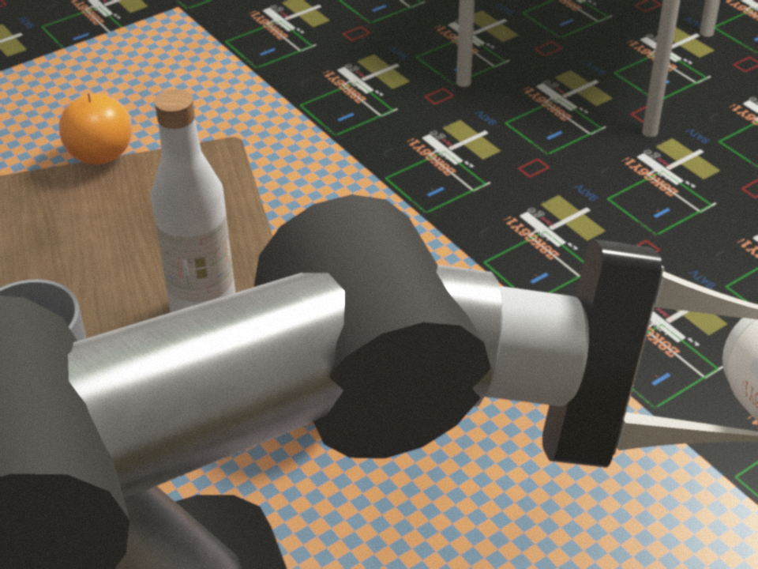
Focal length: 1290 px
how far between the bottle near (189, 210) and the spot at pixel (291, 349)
~0.400 metres
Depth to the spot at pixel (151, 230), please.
~1.255 metres
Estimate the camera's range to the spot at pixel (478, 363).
~0.736 metres
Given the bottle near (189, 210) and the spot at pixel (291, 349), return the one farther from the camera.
The bottle near (189, 210)
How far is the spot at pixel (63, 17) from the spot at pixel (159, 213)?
~1.812 metres
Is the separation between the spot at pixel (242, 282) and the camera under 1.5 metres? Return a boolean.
True
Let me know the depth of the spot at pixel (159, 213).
~1.065 metres
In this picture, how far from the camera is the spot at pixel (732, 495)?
~1.015 metres
